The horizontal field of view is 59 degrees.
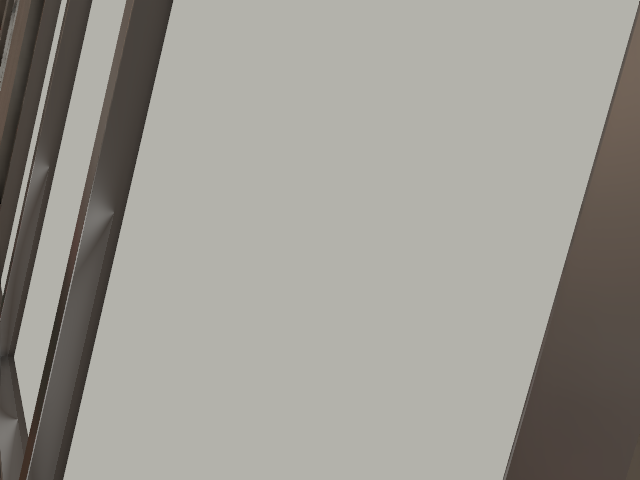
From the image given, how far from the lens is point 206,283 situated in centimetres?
40.0

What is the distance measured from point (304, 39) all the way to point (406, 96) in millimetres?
116

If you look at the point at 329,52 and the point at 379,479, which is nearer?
the point at 379,479

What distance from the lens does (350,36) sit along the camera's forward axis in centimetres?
29.8

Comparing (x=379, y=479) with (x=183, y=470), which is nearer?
(x=379, y=479)

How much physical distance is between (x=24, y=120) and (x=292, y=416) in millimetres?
1578

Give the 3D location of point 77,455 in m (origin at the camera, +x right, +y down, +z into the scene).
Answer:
(-0.260, 0.231, 0.607)

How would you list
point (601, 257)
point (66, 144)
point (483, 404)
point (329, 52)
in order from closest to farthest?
point (601, 257), point (483, 404), point (329, 52), point (66, 144)

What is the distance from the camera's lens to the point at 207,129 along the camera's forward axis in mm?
451

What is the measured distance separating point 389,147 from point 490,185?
6.4 cm

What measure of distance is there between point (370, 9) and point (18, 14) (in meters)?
2.244

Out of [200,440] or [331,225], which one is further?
[200,440]

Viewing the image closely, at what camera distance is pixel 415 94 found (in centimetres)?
24.6

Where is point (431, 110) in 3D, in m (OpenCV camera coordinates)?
(0.046, -0.054, 0.236)

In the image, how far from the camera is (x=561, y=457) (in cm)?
12.3

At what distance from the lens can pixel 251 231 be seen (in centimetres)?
35.5

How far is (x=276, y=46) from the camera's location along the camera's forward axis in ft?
1.219

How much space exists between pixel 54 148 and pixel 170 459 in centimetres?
87.2

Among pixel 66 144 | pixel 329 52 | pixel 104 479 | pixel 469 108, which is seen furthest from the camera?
pixel 66 144

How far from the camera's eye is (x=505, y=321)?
18.8cm

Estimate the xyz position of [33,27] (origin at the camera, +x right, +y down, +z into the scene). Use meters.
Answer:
(-0.797, -0.591, 1.575)

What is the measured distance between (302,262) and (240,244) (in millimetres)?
79

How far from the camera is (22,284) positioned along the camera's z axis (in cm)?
111.1
